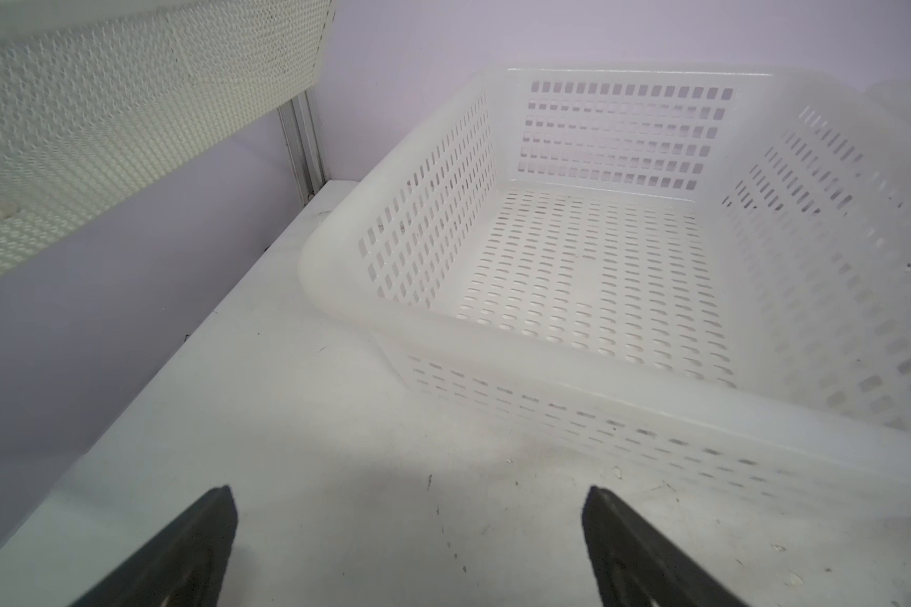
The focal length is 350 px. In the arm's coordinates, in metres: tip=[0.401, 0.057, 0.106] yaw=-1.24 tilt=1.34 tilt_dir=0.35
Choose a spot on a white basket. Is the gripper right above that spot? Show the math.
White basket: at (625, 258)
Going straight down, the gripper lands at: (424, 606)
Offset right in the picture ≈ 0.171 m
Offset up in the picture ≈ 0.202 m
Picture right, in the arm's axes = (cos(yaw), sin(yaw)) = (cos(-1.24), sin(-1.24)) = (0.325, -0.946)
Picture up, in the arm's axes = (-sin(yaw), cos(yaw)) = (0.946, 0.325)
Move = offset right · picture right + offset up · picture up = 0.171 · (0.325, -0.946) + 0.202 · (0.946, 0.325) = (0.247, -0.096) m
Target = tip + move = (0.401, 0.057) + (0.247, -0.096) = (0.648, -0.039) m
Length of the move = √(0.247² + (-0.096)²) = 0.265 m
Lined up (within 0.02 m)? 0.265 ≥ 0.02, so no
